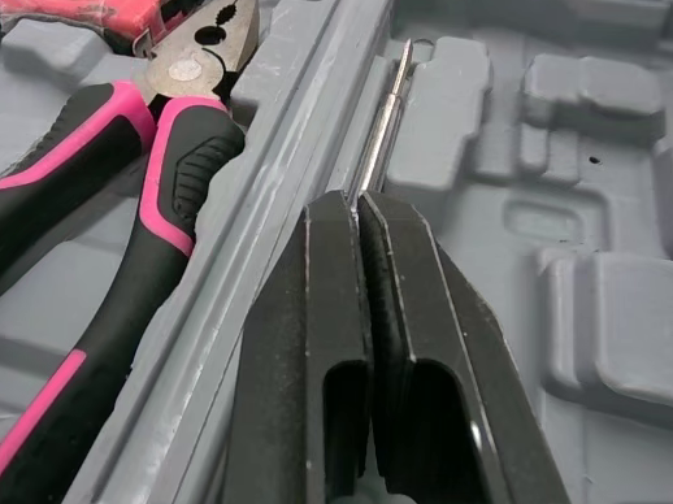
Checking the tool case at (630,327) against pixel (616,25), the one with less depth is the tool case at (630,327).
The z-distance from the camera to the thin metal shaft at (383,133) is 0.128 m.
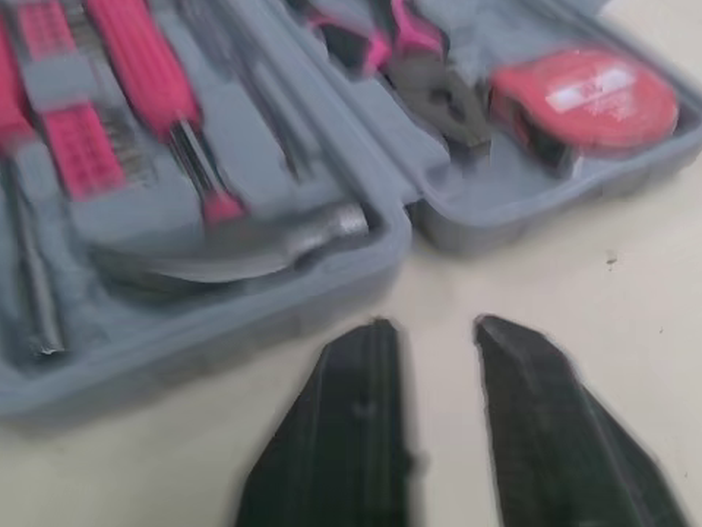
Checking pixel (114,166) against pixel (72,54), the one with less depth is pixel (114,166).
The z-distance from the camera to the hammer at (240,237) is 0.169 m.
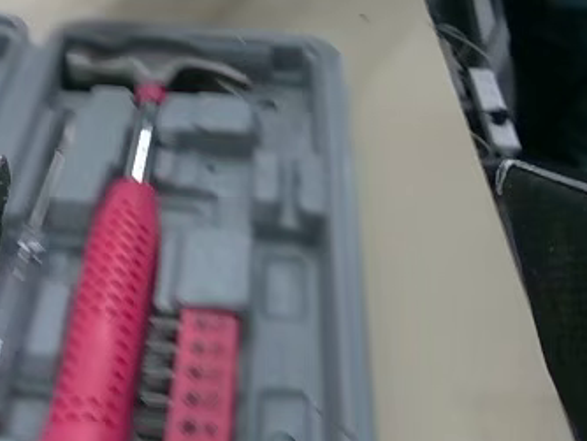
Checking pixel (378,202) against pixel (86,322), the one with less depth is pixel (86,322).
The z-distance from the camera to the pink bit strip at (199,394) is 0.175 m.
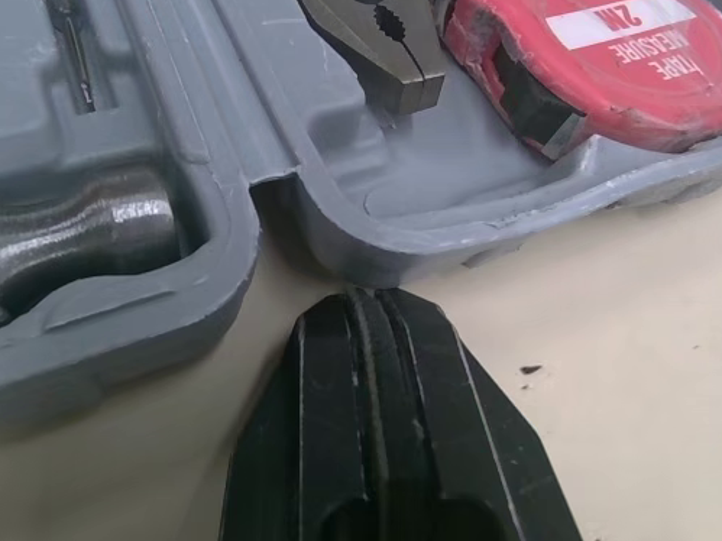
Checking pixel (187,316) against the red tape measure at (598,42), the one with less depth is pixel (187,316).
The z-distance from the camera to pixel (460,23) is 0.126 m.
